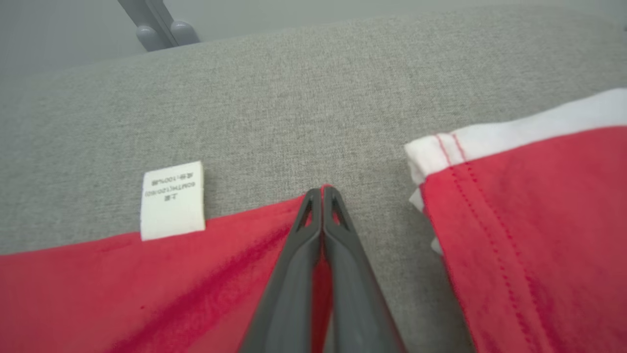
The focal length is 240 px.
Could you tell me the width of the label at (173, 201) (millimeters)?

30 mm.

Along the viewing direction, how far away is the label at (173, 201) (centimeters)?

10.8 cm.

